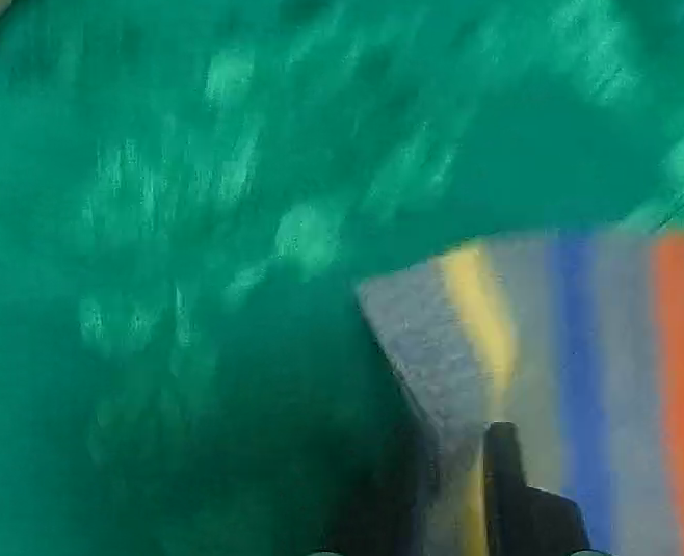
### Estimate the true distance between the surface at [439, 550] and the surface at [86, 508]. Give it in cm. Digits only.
7

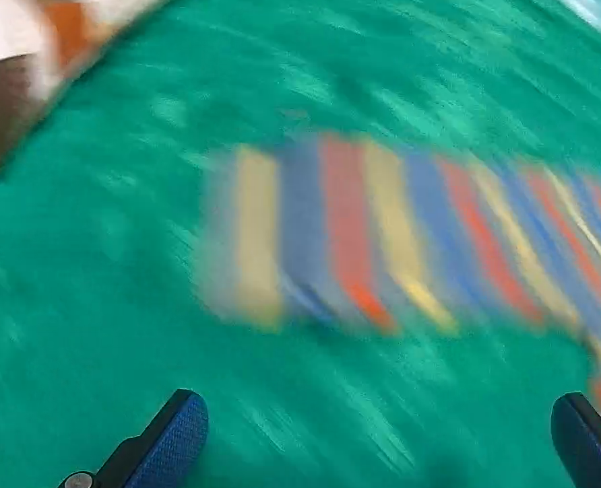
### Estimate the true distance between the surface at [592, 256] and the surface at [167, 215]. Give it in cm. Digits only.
28

